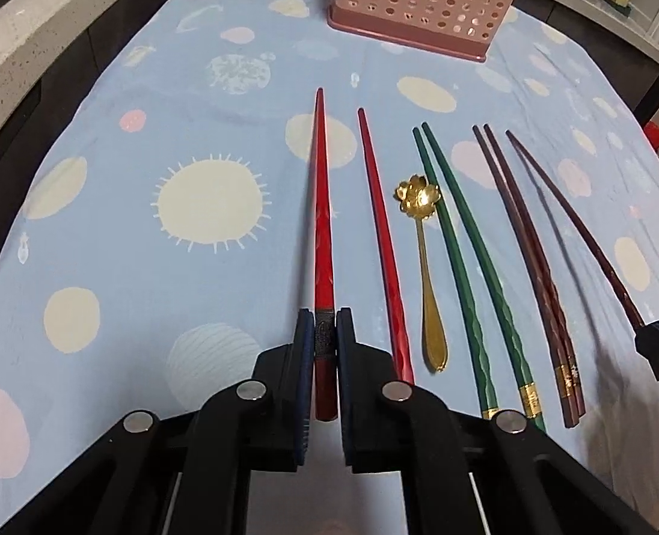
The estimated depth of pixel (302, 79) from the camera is 26 centimeters.
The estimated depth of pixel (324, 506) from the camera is 14 centimeters.
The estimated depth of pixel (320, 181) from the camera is 21 centimeters.
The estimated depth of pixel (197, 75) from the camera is 24 centimeters.
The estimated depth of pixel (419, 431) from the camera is 7 centimeters.
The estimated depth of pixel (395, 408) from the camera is 7 centimeters.
